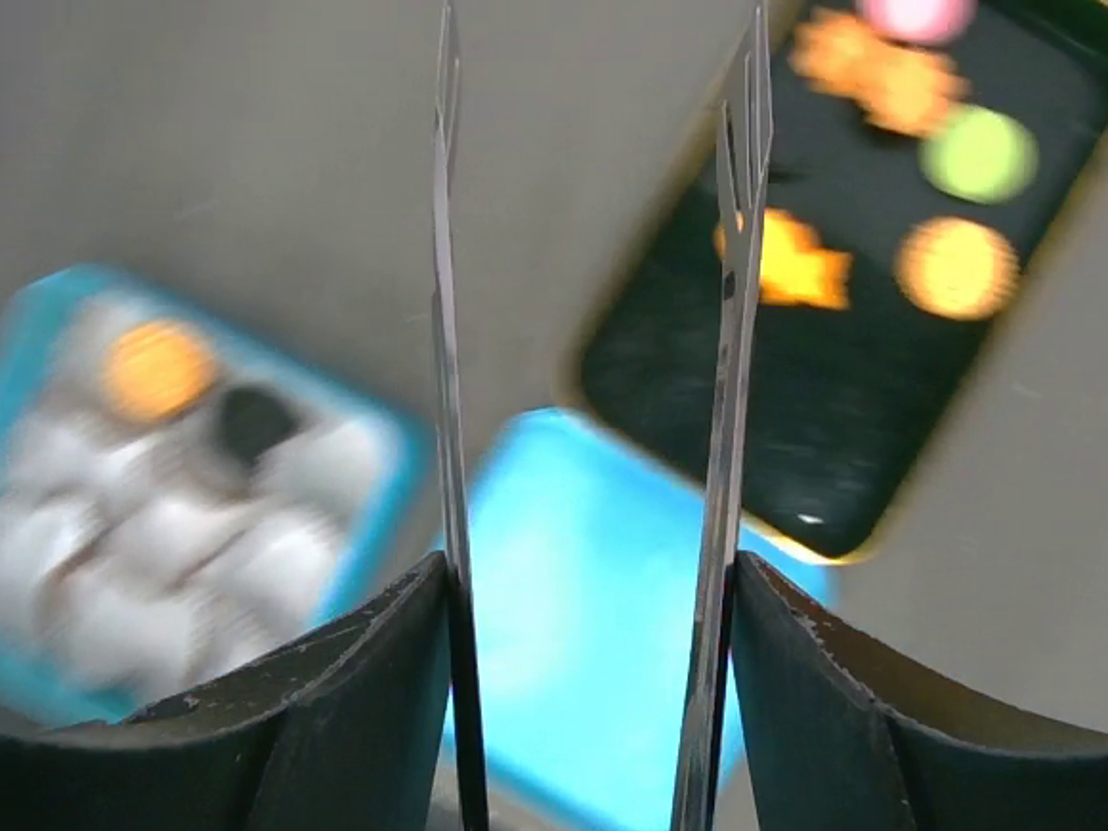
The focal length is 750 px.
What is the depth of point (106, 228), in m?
0.386
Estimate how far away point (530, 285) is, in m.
0.388
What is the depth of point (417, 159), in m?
0.387
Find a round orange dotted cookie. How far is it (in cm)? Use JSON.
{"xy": [159, 363], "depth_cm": 37.4}
